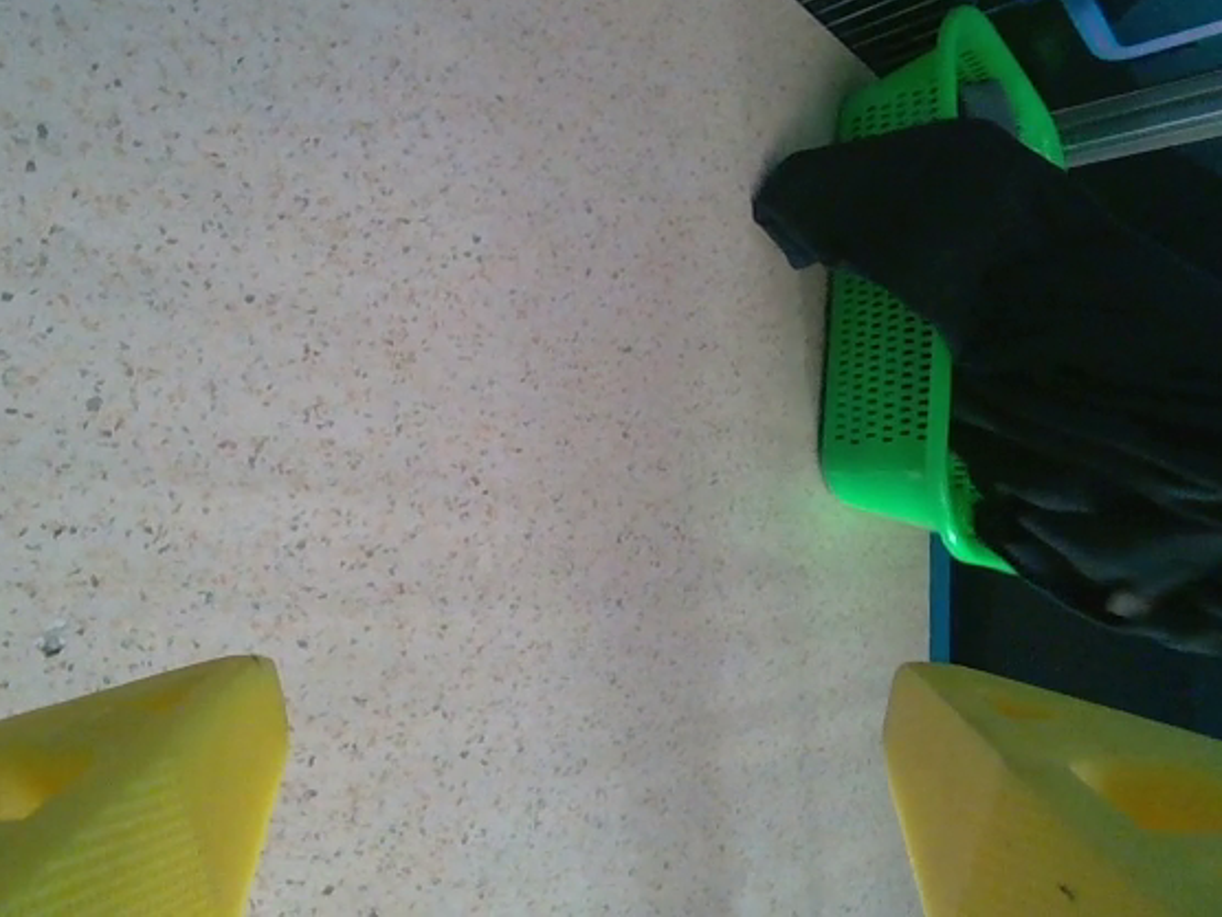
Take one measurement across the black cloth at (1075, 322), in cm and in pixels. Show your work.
Actual size ≈ 16.1 cm
Edge pixels: (973, 478), (1136, 230)
Apparent size = √((1136 - 973)² + (478 - 230)²) = 297 px
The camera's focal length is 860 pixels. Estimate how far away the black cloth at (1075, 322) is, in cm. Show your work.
Distance from the camera = focal length × actual size / apparent size = 860 × 16.1 / 297 = 46.6 cm
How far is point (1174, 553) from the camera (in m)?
0.447
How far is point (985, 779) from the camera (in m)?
0.072
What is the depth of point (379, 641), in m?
0.330
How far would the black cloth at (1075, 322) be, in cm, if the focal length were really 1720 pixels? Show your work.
Distance from the camera = focal length × actual size / apparent size = 1720 × 16.1 / 297 = 93.2 cm
